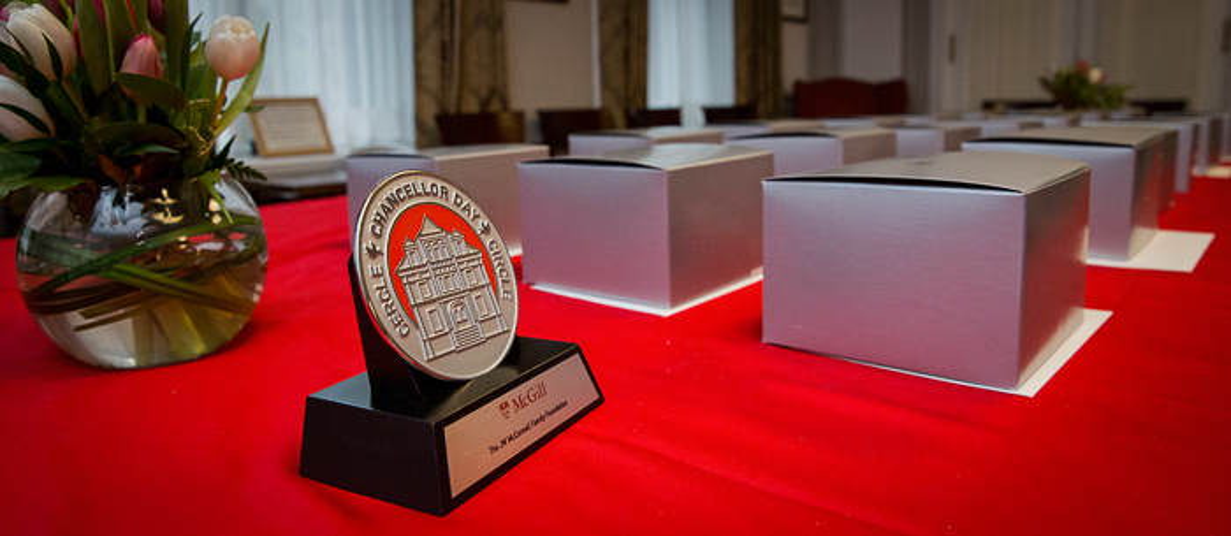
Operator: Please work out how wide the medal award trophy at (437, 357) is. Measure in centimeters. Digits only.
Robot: 11.2
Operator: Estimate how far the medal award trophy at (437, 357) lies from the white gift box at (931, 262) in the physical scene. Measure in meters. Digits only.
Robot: 0.245
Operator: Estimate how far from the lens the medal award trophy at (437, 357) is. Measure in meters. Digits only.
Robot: 0.353
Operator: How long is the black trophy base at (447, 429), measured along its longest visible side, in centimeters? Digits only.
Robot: 12.0
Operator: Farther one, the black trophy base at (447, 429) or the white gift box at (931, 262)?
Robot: white gift box
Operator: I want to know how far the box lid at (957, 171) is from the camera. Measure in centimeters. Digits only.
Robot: 45.0
